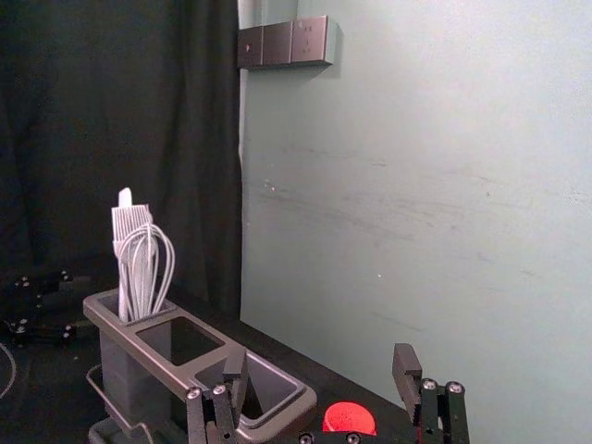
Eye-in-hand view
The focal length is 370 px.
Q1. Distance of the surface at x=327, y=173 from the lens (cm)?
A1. 81.5 centimeters.

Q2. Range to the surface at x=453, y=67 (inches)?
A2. 24.4 inches.

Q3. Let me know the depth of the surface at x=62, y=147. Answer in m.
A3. 0.755 meters.

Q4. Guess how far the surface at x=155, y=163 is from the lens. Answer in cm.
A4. 88.3 centimeters.

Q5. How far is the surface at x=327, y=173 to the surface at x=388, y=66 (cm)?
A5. 24.9 centimeters.

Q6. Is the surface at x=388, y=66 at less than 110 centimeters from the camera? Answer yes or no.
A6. Yes.

